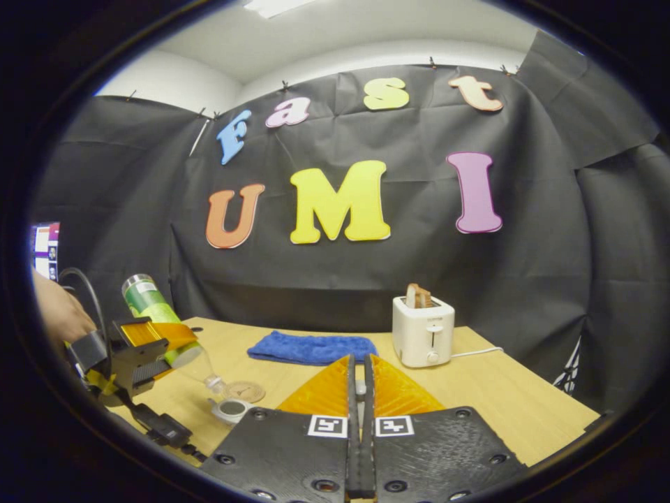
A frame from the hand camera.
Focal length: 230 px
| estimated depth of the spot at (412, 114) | 29.1 inches |
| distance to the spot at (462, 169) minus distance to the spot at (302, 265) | -7.8 inches |
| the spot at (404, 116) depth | 29.6 inches |
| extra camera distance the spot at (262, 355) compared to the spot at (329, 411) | 19.2 inches |
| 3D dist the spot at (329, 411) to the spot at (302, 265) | 28.9 inches |
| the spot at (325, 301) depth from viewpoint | 29.9 inches |
